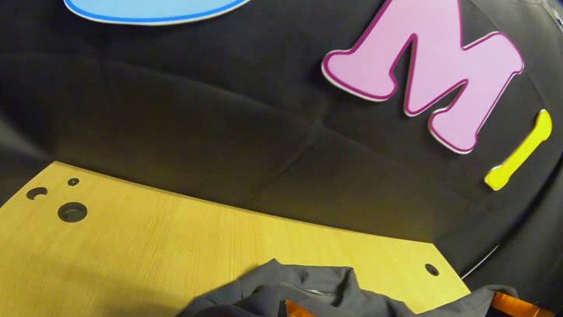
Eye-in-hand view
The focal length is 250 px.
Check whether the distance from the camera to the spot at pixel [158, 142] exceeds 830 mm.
no
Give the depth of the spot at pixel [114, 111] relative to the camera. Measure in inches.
around 12.2 in
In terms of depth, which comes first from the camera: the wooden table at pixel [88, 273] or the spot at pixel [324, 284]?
the wooden table at pixel [88, 273]
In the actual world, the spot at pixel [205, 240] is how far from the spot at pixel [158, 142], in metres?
around 0.197 m
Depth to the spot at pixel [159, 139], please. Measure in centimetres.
around 35.7 cm
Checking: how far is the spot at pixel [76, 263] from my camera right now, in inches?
around 8.7 in
